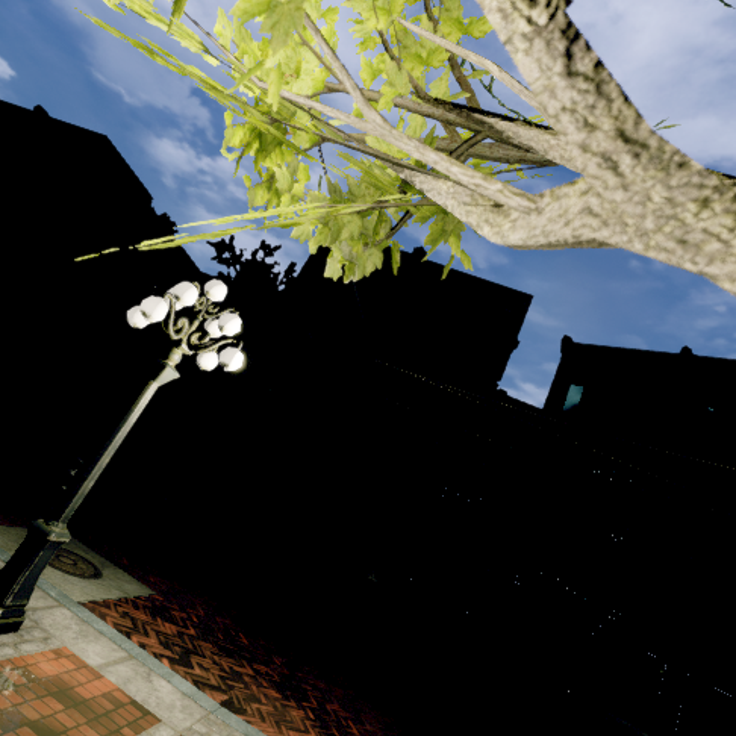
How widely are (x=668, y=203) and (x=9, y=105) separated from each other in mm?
41471

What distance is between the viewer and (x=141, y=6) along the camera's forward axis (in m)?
0.87

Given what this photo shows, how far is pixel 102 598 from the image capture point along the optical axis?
6.51m

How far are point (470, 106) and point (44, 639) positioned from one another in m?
5.58

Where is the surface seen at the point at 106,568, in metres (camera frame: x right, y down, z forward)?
(-4.02, 3.03, 7.70)

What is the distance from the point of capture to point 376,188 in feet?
4.80

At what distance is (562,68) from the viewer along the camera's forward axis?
1.49ft

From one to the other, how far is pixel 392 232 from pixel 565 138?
1138 mm

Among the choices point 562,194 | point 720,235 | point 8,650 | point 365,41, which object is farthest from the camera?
point 8,650

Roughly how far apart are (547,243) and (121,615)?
743 cm

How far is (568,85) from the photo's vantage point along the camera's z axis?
1.50 feet

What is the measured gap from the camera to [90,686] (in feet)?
14.1

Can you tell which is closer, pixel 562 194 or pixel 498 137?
pixel 562 194

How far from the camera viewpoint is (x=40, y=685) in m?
4.00

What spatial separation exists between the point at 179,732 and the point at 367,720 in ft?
13.3

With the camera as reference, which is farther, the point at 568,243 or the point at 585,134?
the point at 568,243

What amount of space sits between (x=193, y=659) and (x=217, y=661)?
0.46 metres

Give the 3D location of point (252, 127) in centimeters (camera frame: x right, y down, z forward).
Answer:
(-45, -95, 183)

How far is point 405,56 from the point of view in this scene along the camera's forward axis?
131 cm

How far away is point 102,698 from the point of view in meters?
4.24

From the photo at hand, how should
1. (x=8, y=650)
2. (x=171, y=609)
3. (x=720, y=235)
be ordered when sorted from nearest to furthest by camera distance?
1. (x=720, y=235)
2. (x=8, y=650)
3. (x=171, y=609)

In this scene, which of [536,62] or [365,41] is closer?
[536,62]

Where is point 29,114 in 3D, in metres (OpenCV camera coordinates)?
(-21.57, -16.32, 29.69)
